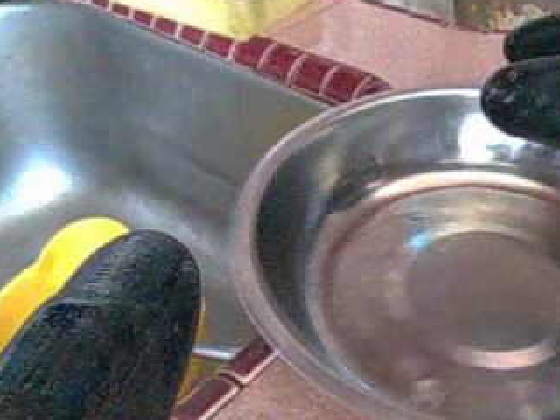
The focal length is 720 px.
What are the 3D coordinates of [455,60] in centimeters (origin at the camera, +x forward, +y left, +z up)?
(32.1, -8.2, 7.0)

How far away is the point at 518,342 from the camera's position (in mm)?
197

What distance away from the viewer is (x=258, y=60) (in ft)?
1.136

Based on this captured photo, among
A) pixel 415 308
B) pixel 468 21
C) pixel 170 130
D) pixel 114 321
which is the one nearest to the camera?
pixel 114 321

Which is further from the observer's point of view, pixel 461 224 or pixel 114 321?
pixel 461 224

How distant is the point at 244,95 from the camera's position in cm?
35.9

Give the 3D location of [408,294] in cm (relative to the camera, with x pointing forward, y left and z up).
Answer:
(21.2, -3.9, -2.6)

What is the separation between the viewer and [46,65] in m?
0.440

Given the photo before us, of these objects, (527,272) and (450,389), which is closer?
(450,389)

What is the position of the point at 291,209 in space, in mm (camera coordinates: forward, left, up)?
(220, -4, 0)

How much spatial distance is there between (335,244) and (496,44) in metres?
0.163

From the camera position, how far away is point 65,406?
0.224ft

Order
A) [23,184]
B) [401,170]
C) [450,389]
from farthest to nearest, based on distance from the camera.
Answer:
1. [23,184]
2. [401,170]
3. [450,389]

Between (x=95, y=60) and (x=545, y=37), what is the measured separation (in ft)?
0.889

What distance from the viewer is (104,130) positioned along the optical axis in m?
0.455

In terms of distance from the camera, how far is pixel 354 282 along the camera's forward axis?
8.54 inches

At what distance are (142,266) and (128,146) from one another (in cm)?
36.8

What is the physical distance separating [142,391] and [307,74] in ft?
0.864

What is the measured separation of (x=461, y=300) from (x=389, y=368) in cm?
3.6

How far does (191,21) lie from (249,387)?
22.5 cm

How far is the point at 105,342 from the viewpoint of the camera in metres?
0.077

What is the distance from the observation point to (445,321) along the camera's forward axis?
0.670 ft

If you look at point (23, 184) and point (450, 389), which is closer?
point (450, 389)
